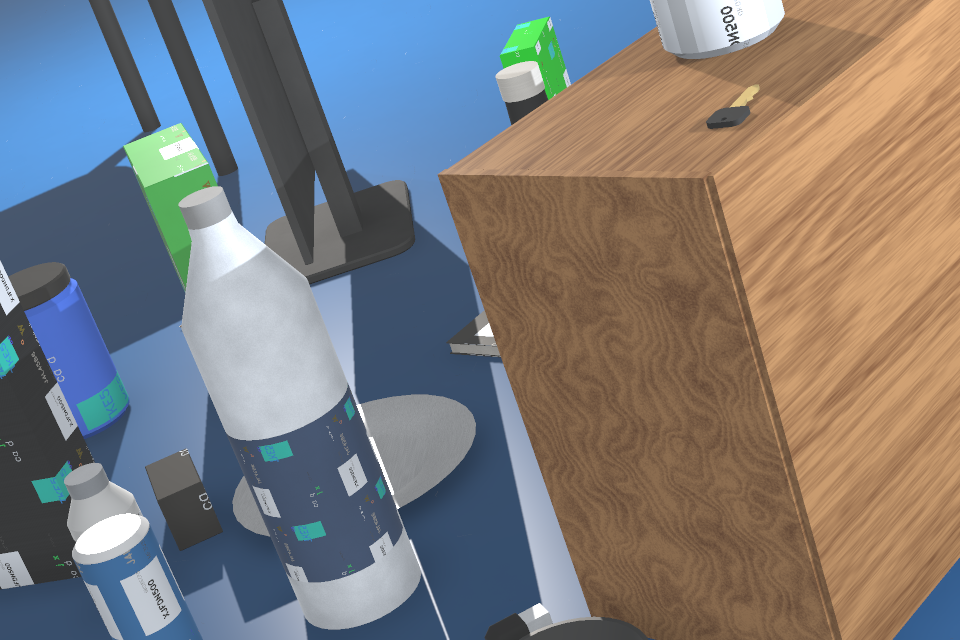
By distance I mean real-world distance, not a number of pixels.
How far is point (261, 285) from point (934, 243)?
16.29 inches

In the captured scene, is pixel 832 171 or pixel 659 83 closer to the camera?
pixel 832 171

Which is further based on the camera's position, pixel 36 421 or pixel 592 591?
pixel 36 421

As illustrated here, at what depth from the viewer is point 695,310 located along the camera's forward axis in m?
0.890

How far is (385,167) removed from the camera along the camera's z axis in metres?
2.067

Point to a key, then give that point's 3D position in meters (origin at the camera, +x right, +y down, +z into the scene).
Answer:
(733,111), at (0.133, -0.109, 0.903)

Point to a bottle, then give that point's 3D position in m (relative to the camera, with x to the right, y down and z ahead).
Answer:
[292,422], at (-0.121, 0.066, 1.116)

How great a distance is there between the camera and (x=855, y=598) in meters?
0.958

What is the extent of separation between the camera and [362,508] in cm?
115.5

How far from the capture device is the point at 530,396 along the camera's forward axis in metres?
1.018

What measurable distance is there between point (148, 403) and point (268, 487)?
53.5 cm

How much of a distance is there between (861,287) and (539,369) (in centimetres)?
18.9

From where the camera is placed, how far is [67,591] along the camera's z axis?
135.6 cm

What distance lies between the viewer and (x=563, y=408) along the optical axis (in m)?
1.003

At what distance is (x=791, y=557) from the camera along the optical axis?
939mm

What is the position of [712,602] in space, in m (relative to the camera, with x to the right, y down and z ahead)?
(0.136, 0.165, 1.004)

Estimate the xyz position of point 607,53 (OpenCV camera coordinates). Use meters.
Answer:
(0.163, -0.341, 2.202)

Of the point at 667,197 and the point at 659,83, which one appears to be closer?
the point at 667,197

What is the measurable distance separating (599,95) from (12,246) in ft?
4.691
